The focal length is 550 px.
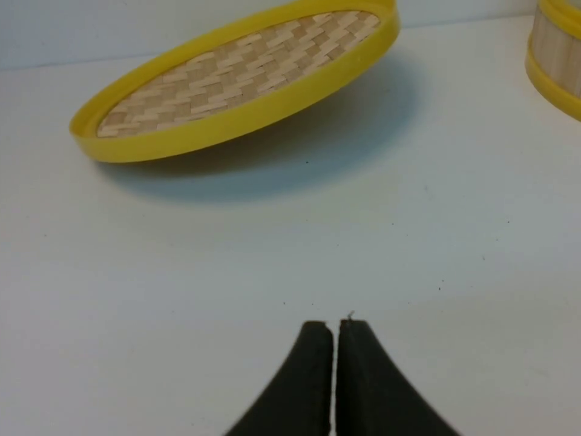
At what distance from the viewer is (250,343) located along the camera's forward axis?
0.285 metres

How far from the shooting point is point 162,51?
1.883ft

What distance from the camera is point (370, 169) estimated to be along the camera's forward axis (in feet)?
1.268

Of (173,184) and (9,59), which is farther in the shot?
(9,59)

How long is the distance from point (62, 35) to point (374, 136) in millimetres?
345

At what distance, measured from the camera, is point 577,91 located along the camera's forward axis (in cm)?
39.4

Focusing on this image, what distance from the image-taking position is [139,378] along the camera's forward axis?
0.911 feet

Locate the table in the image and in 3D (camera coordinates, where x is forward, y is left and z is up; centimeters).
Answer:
[224,279], at (32.1, 3.9, -3.6)

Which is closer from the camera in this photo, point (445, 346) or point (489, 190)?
point (445, 346)

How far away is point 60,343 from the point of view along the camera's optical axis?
11.84 inches

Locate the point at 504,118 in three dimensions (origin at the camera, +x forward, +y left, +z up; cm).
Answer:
(41.7, -16.6, 7.7)

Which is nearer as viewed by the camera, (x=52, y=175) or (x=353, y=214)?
(x=353, y=214)

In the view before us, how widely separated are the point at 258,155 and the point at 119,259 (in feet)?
0.423

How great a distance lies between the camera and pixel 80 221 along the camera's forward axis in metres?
0.379

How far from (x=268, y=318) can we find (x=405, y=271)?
8.3cm

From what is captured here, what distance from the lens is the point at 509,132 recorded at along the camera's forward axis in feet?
1.321

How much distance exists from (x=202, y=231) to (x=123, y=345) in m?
0.091

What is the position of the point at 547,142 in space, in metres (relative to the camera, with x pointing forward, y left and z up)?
(0.389, -0.187, 0.055)
